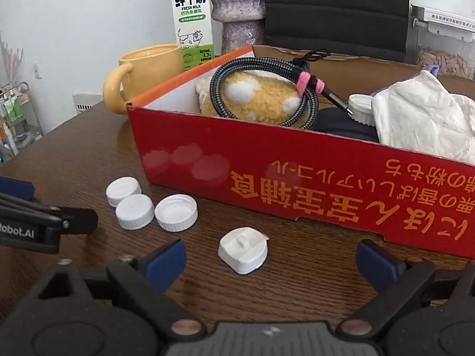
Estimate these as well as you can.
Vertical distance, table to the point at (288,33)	3 inches.
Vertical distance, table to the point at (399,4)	6 inches.
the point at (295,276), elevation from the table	0 inches.
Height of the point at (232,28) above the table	3 inches.
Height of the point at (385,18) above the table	4 inches.
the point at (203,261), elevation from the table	0 inches.
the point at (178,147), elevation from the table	2 inches.
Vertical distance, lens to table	5 inches.
